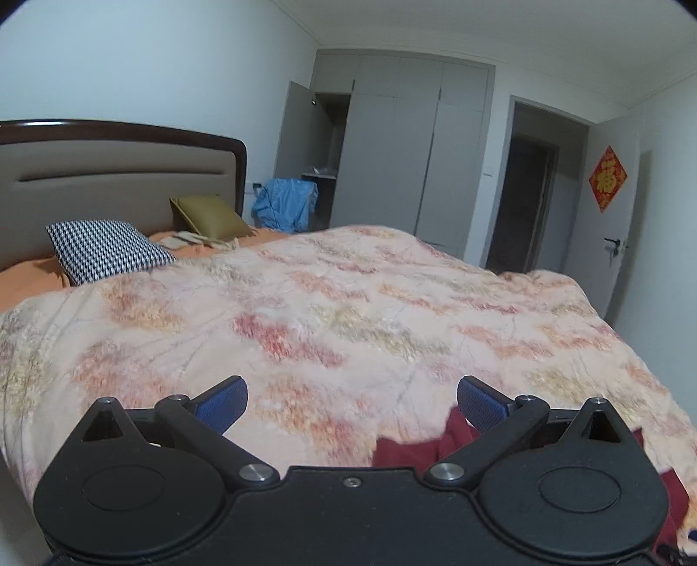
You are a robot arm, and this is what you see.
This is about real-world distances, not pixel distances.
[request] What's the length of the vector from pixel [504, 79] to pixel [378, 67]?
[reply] ~4 feet
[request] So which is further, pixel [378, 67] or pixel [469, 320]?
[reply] pixel [378, 67]
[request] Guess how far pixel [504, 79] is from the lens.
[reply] ~7 feet
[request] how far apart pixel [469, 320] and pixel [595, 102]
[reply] ~10 feet
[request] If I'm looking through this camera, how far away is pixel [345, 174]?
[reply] ~10 feet
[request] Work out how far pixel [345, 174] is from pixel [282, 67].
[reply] ~4 feet
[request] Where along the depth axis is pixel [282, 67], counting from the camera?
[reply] ~8 feet
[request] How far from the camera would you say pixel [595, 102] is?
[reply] ~7 feet
